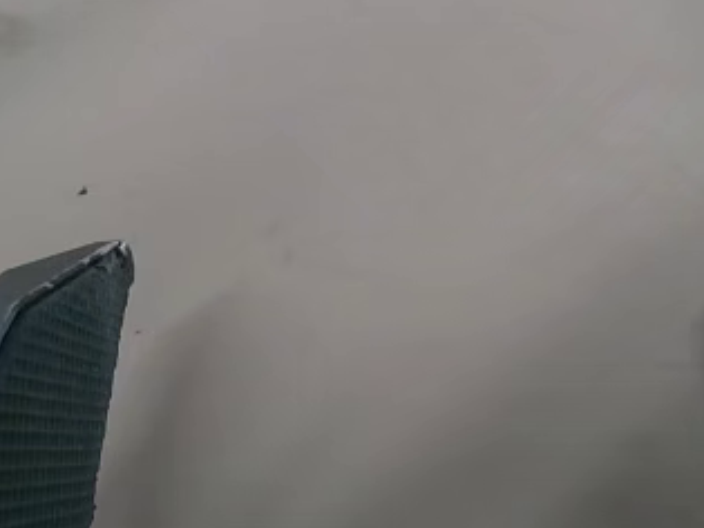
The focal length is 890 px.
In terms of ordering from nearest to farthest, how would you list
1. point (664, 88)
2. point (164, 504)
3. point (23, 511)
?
point (23, 511)
point (164, 504)
point (664, 88)

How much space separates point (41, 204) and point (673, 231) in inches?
3.74

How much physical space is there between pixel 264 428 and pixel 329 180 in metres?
0.042

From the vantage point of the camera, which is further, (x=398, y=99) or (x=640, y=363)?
(x=398, y=99)

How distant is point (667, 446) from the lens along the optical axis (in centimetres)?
10.2

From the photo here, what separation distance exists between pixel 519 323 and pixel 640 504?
0.028m

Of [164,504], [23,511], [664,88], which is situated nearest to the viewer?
[23,511]

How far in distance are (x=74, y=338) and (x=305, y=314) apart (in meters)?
0.041

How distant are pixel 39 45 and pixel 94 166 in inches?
1.47

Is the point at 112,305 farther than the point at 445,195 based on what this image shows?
No

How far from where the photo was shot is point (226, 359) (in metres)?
0.117

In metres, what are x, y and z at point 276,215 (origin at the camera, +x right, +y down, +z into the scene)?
(-0.011, -0.007, 0.132)

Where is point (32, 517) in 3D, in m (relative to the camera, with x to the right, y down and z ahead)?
(-0.026, 0.021, 0.074)

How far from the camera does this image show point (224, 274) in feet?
0.411

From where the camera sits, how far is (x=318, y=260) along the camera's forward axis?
4.96 inches

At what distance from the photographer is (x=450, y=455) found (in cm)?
10.6

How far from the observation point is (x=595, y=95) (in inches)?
5.68

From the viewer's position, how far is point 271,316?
0.121m

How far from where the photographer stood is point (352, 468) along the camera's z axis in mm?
107

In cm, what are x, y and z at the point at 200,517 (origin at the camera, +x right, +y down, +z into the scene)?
(-1.7, 2.9, 10.4)

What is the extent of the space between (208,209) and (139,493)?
4.5 centimetres

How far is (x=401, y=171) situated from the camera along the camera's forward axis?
0.136 metres

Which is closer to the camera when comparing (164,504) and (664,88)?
(164,504)
